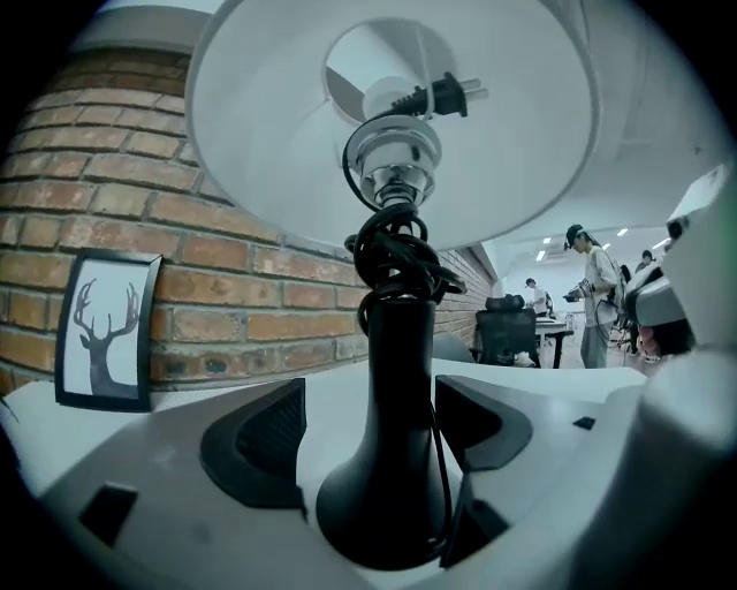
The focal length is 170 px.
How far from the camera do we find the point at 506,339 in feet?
3.826

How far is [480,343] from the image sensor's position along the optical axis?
1312mm

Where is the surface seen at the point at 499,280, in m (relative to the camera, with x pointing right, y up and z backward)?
(2.313, 0.252, -2.720)

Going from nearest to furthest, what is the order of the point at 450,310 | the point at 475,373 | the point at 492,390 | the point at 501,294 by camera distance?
the point at 492,390 < the point at 475,373 < the point at 450,310 < the point at 501,294

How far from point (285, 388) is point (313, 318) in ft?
0.848

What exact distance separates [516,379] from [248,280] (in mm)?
512

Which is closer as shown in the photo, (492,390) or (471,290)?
(492,390)

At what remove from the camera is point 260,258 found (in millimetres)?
271

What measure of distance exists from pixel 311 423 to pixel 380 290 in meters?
0.205

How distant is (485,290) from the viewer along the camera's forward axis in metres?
2.106

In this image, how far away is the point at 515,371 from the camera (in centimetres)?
28.5

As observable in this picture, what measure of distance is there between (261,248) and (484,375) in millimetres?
483

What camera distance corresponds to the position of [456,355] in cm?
66.5

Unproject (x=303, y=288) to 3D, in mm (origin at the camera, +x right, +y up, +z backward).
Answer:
(-133, 12, -328)

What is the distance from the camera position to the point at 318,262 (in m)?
0.357

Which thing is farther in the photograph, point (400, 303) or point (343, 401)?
point (343, 401)

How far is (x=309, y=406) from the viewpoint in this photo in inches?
8.64

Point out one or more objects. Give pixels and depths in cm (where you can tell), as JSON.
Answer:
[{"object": "black cord", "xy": [397, 261]}, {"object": "brick wall", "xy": [243, 243], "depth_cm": 24.9}]
